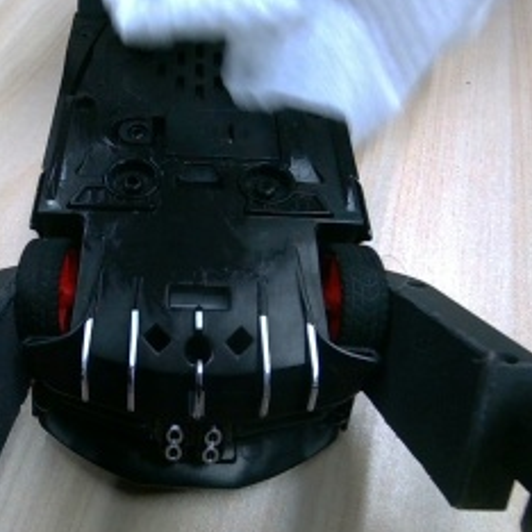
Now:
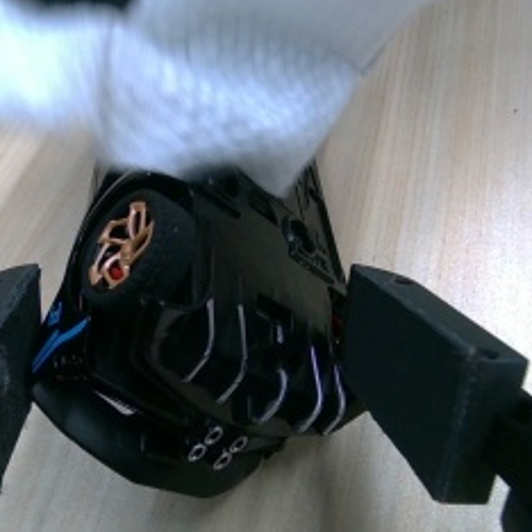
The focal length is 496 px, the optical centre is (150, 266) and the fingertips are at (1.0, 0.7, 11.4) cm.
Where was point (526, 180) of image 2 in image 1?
[475, 149]
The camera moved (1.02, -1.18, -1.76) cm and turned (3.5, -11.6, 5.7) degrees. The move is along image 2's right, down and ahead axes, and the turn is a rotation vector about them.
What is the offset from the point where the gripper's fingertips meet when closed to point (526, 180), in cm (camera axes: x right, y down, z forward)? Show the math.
Match in image 1: (475, 149)
Lens distortion: small
Without the rotation = (475, 149) rotated by (-3.5, 11.6, -5.7) degrees = (621, 121)
Parallax in x = 621 - 526 = 95 px
Pixels from centre = 621 - 150 = 471 px
Depth = (focal length * move right - pixels from centre * move ahead) / parallax = (496 * 1.02 - 471 * (-1.76)) / 95 = (505.92 - (-828.96)) / 95 = 1334.88 / 95 = 14.1 cm
Right of the camera = (x - centre x) * depth / focal length = (526 - 150) * 14.1 / 496 = 10.7 cm
Down from the camera = (y - centre y) * depth / focal length = (180 - 266) * 14.1 / 496 = -2.4 cm
Offset = (right, down, depth) - fingertips = (10.7, -2.4, 14.1) - (1.0, 0.7, 11.4) = (9.7, -3.1, 2.7) cm
Would closing now pinch that exact spot? no
